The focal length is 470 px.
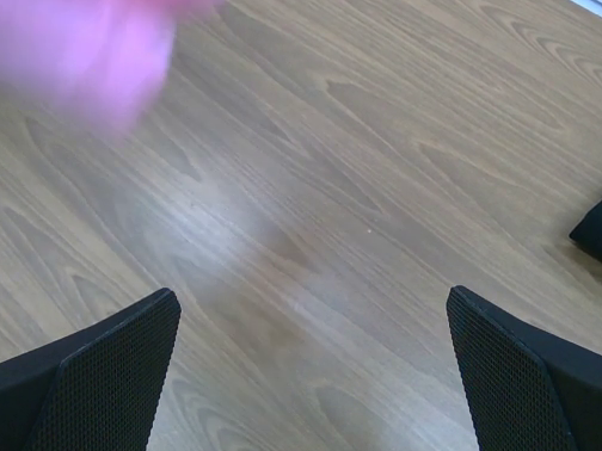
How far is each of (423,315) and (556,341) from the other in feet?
0.869

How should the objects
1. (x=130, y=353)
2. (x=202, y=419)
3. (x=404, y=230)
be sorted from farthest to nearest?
(x=404, y=230), (x=202, y=419), (x=130, y=353)

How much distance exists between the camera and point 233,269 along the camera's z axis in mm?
382

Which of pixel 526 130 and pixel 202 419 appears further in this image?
pixel 526 130

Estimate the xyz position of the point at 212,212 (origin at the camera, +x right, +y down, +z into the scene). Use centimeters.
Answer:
(-7.5, -1.0, 40.4)

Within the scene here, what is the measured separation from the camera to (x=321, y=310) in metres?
0.362

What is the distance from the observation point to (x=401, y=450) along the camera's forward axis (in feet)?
1.044

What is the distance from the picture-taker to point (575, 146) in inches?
15.67

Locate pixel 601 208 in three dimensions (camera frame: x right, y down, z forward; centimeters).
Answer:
(21.8, -1.3, 32.9)

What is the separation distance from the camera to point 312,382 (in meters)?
0.342

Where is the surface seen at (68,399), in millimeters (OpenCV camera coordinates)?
(-44, 33, 90)

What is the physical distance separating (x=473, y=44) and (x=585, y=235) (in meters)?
0.221

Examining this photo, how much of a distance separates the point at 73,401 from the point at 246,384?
0.267 metres

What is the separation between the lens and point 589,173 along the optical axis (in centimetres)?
38.7

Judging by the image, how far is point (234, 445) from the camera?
1.083 feet

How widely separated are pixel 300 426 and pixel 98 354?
0.260 metres

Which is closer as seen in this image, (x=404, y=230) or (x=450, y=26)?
(x=404, y=230)

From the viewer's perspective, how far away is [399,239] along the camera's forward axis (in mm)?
379

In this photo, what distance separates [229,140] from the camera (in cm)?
43.1

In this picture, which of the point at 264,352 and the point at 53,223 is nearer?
the point at 264,352

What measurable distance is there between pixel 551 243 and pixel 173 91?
36.3cm

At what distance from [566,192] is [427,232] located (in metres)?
0.124

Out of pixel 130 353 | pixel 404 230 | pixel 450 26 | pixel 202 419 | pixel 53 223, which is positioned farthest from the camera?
pixel 450 26
